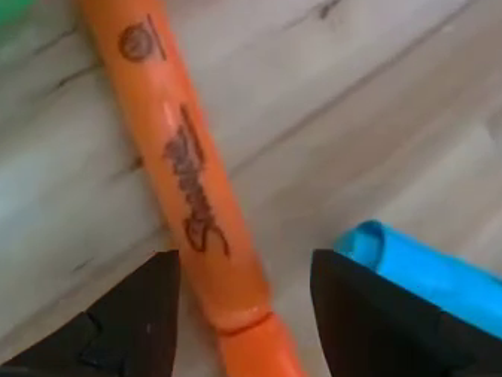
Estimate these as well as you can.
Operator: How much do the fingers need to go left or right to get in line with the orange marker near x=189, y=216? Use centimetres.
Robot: left by 1.4 centimetres
